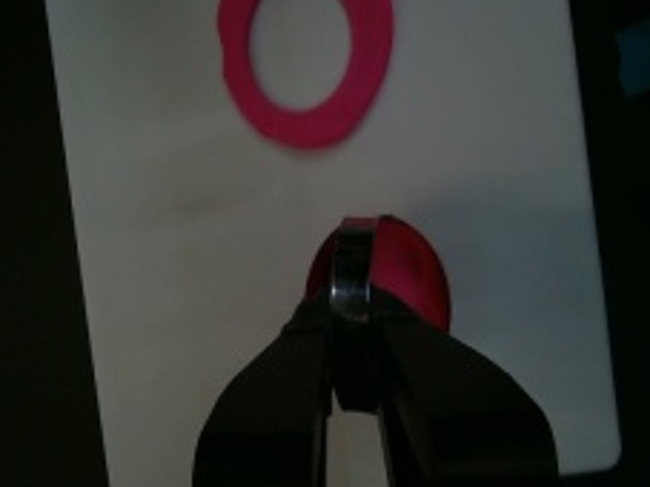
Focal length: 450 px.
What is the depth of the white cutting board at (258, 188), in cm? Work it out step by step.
True size ≈ 24.8 cm
Endpoints: (75, 211), (583, 148)
Apparent size = sqrt((583 - 75)^2 + (211 - 148)^2) = 512 px
Distance = focal length * true size / apparent size = 450 * 24.8 / 512 = 21.8 cm
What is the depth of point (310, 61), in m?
0.212
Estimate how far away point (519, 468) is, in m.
0.070
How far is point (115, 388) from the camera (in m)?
0.234
